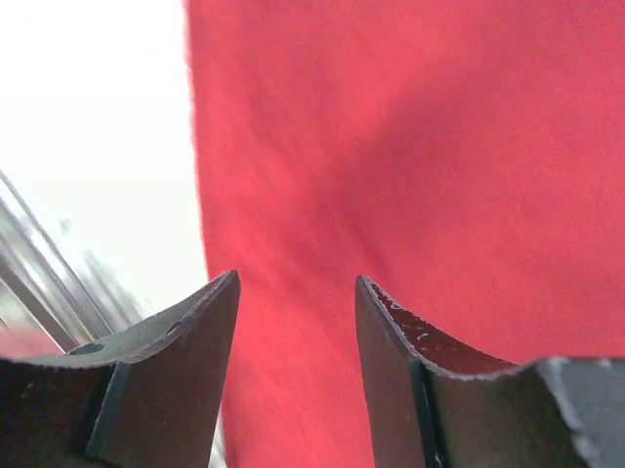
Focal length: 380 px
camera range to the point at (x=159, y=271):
12.0 in.
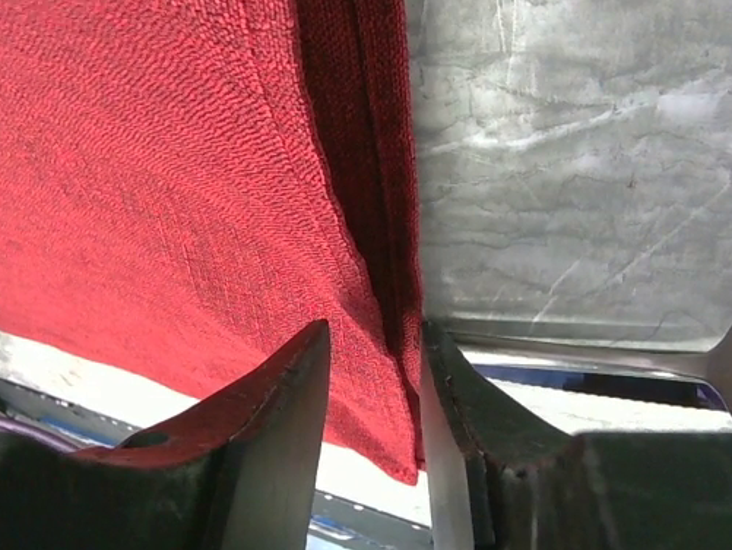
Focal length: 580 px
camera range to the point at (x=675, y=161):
3.8 in.
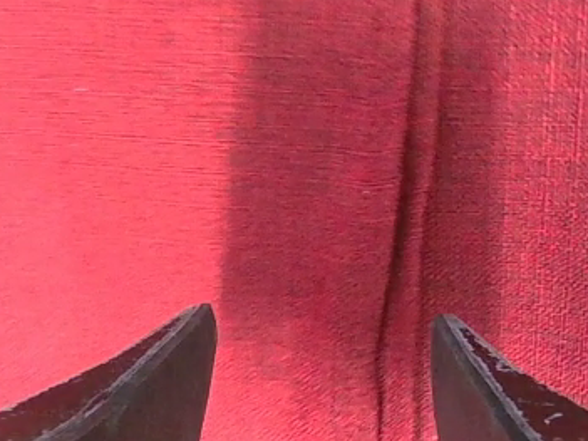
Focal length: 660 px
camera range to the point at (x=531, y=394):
3.6 in.
